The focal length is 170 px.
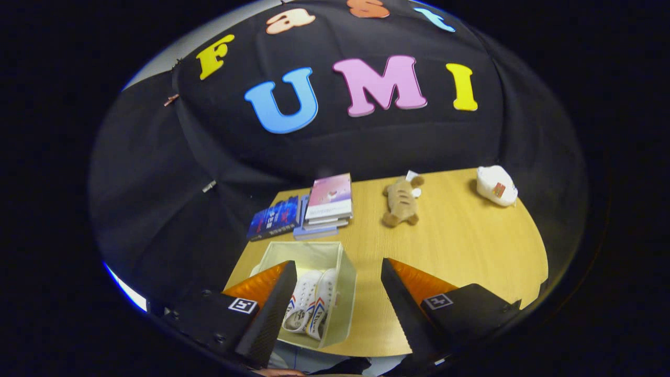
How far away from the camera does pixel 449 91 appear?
509 millimetres

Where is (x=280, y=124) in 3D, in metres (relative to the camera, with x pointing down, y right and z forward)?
(-0.378, -0.275, 0.705)

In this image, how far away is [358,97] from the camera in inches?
23.66

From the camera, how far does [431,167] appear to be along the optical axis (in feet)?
2.531

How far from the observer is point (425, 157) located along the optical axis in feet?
2.447

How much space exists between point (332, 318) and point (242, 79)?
40.90 inches

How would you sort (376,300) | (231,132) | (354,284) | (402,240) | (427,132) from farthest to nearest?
(231,132), (427,132), (402,240), (354,284), (376,300)

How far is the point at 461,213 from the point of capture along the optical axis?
488mm

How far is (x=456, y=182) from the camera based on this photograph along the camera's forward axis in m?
0.638

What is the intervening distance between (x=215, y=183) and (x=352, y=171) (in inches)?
35.31

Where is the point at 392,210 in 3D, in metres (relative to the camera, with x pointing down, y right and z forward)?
(0.057, 0.174, 0.545)

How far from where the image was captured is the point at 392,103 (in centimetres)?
59.9

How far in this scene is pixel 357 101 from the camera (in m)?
0.612

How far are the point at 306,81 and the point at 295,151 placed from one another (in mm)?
391

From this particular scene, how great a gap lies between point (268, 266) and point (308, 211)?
0.269 metres

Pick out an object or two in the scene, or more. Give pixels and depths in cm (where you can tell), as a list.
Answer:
- storage box [343,293]: 29.9 cm
- dark blue book [275,219]: 66.6 cm
- brown plush toy [400,201]: 55.2 cm
- desk [471,251]: 35.8 cm
- white packet [496,185]

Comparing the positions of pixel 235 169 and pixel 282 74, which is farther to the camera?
pixel 235 169

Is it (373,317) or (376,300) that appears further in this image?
(376,300)
